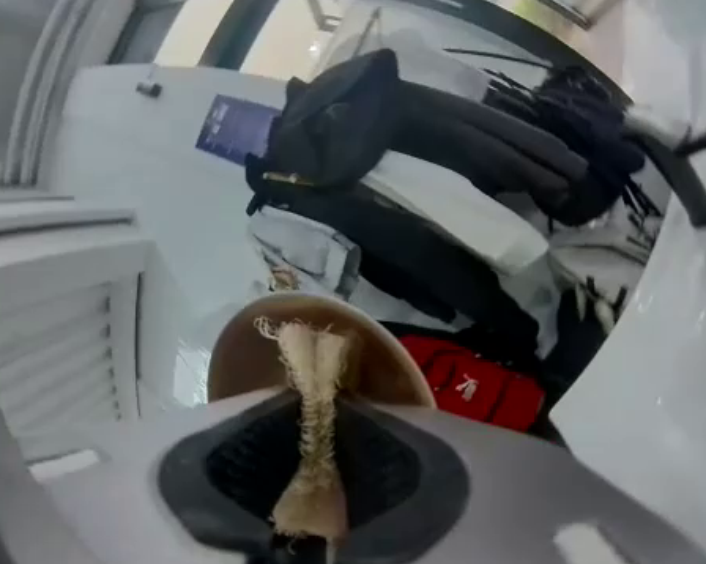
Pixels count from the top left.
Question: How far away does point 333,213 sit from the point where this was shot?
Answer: 610 millimeters from the camera.

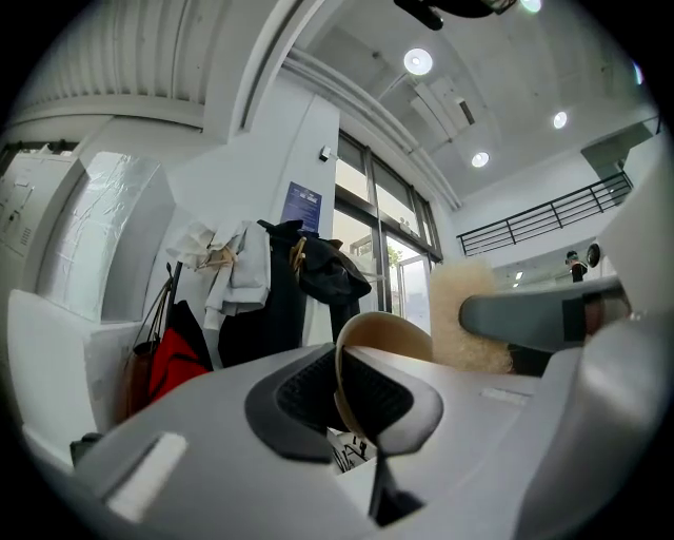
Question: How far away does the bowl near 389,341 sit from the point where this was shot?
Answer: 137 millimeters from the camera.

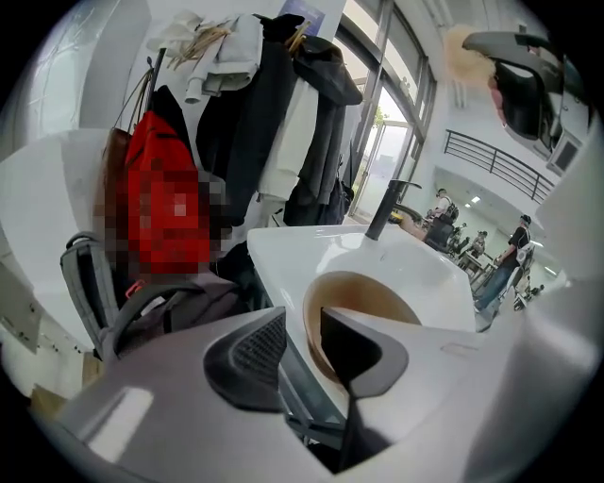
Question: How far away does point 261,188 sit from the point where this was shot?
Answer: 577 millimeters from the camera.

